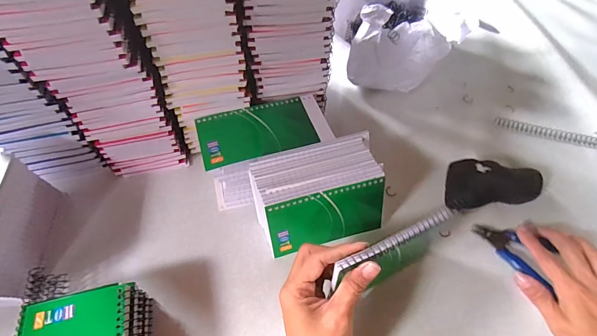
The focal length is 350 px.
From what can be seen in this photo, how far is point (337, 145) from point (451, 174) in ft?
0.489

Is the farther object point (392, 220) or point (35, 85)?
point (392, 220)

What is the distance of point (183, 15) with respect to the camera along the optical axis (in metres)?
0.316

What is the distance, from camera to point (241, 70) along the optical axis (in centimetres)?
37.8

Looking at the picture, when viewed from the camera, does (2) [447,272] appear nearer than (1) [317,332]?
No

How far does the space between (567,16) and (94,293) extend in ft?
2.897

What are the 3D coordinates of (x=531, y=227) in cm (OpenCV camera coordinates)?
(27.3, 7.0, 40.6)

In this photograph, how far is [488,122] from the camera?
506mm

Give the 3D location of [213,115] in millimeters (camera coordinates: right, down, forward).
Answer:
(-102, -63, 417)

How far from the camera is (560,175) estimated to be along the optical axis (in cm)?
45.3

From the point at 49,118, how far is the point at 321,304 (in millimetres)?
336

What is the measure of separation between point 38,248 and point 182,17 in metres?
0.291

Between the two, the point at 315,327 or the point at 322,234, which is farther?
the point at 322,234

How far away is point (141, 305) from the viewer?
346 millimetres

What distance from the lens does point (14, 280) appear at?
0.335 meters

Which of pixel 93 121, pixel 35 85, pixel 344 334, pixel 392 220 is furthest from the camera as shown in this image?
pixel 392 220

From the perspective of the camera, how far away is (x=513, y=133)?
492 mm

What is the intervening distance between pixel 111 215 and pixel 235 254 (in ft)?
0.541

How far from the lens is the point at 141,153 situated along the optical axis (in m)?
0.433

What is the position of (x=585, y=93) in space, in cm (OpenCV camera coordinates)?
(44.2, -11.6, 53.5)

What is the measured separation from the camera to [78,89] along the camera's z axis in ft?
1.104

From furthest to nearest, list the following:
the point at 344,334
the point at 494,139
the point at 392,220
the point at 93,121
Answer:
the point at 494,139, the point at 392,220, the point at 93,121, the point at 344,334
